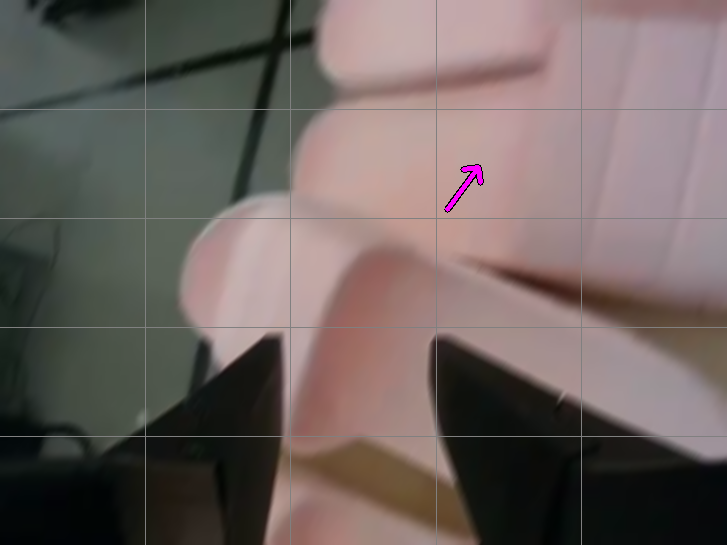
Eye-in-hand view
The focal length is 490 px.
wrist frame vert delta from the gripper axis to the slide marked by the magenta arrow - Up by 30 mm
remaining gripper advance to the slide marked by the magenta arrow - 101 mm
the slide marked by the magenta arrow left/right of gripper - Right
